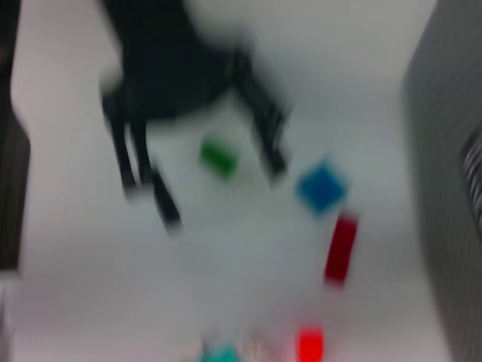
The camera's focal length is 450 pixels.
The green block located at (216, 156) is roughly 1 inch across.
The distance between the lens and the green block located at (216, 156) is 15 inches.
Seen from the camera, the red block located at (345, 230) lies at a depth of 14 inches.
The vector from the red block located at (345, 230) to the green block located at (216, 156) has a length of 5 inches.
